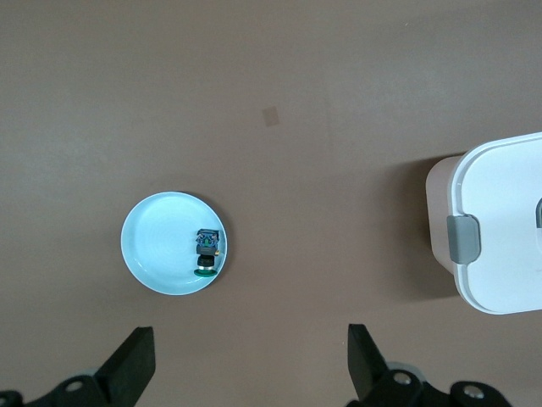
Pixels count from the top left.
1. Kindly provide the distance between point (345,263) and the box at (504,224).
25.2 centimetres
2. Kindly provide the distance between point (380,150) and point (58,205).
57.4 centimetres
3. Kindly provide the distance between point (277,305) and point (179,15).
52.3 centimetres
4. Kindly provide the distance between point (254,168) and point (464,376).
55.5 centimetres
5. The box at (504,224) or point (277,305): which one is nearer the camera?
the box at (504,224)
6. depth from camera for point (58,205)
57.9 centimetres
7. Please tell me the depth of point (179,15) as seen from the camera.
53.0 centimetres
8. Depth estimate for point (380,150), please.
55.9 centimetres
